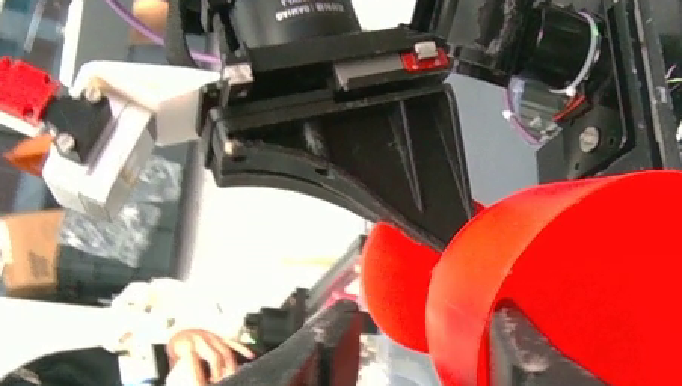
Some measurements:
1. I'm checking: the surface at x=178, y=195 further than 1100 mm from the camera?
Yes
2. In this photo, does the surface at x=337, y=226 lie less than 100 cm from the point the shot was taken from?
No
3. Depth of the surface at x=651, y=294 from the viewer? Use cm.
14.0 cm
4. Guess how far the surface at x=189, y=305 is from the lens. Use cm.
117.0 cm
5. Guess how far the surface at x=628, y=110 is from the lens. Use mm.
442 mm
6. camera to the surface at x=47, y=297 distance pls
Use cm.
224.1 cm
